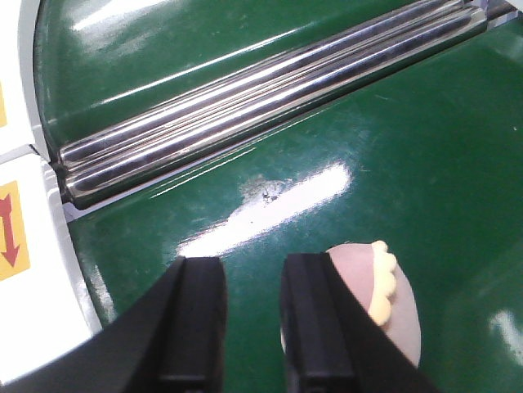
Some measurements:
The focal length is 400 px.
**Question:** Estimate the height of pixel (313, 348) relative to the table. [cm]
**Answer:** About 22.4cm

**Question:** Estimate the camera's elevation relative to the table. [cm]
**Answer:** About 30.1cm

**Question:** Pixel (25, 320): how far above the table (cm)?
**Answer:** About 4.0cm

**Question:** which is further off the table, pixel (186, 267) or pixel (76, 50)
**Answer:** Pixel (186, 267)

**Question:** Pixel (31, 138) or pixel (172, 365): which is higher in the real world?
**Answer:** Pixel (172, 365)

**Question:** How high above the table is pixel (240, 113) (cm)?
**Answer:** About 0.0cm

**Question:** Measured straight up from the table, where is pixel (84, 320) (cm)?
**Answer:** About 3.7cm

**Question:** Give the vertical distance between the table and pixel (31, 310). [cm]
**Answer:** About 3.9cm

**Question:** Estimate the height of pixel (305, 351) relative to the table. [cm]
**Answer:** About 22.4cm

